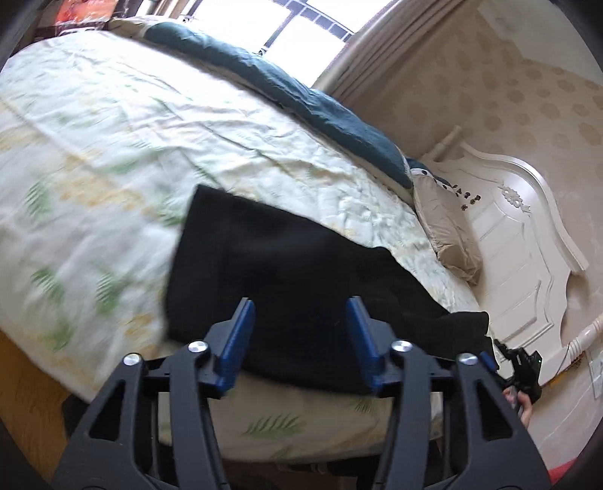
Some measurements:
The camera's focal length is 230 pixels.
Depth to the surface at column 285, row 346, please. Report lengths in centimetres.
Its depth is about 18.1cm.

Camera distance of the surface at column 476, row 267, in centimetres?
It's about 77.2cm away.

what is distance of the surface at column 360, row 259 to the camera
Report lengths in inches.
Around 12.5in.

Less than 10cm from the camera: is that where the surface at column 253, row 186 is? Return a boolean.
false

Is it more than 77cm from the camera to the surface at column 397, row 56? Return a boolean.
true

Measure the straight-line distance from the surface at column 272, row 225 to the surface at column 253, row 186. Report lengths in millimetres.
It comes to 88mm.

